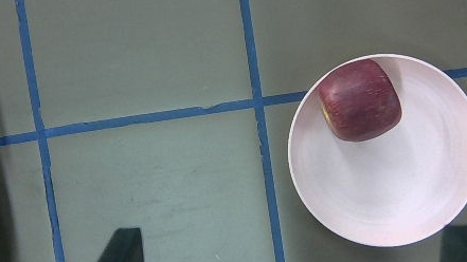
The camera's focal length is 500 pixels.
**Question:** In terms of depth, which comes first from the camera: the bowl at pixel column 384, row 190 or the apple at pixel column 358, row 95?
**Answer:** The apple.

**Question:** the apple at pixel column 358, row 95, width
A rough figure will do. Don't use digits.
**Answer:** Seven centimetres.

